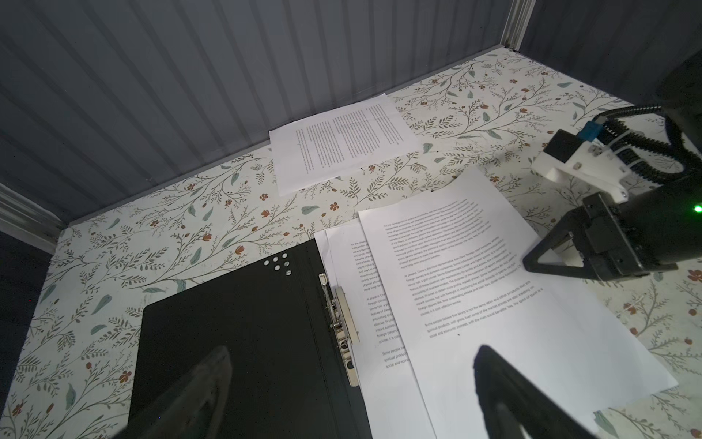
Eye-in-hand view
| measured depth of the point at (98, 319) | 14.7 in |
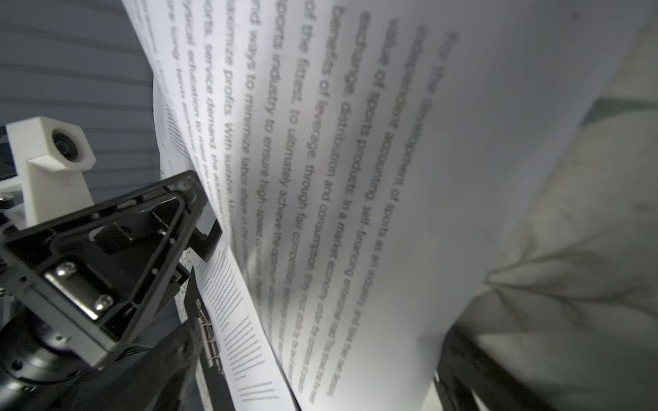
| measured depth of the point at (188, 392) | 3.3 in |
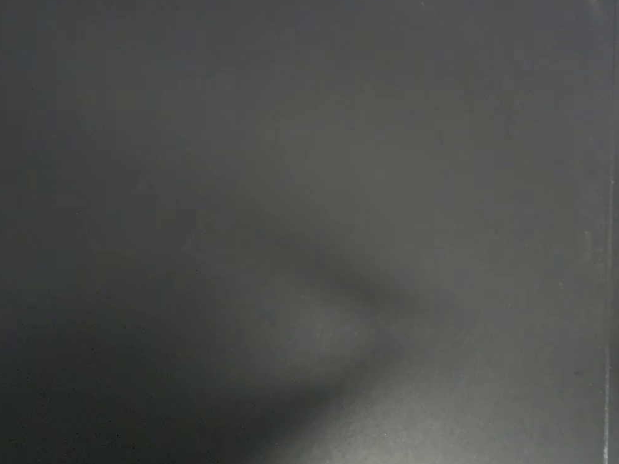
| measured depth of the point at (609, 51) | 6.8 in |
